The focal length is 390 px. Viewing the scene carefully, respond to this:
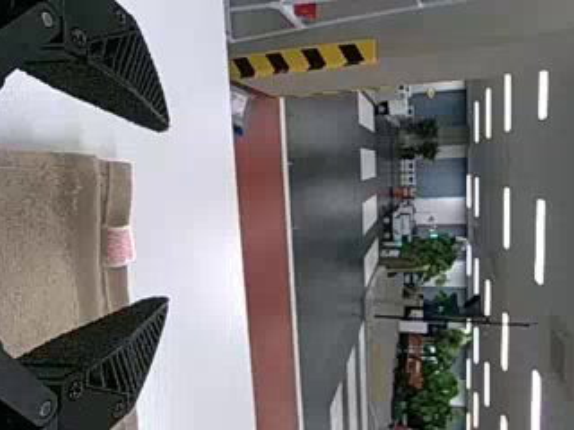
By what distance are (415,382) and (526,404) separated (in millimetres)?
4134

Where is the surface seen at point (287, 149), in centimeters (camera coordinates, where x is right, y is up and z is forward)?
(1.1, 51.2, 304.3)

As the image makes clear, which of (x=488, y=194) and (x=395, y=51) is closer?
(x=395, y=51)

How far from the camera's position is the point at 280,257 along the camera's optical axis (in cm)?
287.5

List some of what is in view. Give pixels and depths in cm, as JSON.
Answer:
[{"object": "pink-and-white tag", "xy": [119, 246], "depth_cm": 25.1}]

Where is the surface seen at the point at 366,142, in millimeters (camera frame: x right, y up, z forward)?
(1467, 1333, 7031)

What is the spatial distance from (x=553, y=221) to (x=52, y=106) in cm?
593.9

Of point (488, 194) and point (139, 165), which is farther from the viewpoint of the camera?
point (488, 194)

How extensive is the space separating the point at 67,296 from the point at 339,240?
4.610 metres

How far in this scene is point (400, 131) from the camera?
10.061 m

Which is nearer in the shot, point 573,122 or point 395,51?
point 395,51

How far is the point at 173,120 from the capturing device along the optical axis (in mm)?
350

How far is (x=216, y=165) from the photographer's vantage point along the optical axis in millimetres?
415

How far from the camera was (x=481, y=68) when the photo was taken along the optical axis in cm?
207.5

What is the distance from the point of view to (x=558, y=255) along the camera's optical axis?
4.716 metres

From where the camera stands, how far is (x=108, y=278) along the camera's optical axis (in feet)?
0.865

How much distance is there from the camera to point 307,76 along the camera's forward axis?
84.07 inches

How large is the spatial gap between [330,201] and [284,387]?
2.099m
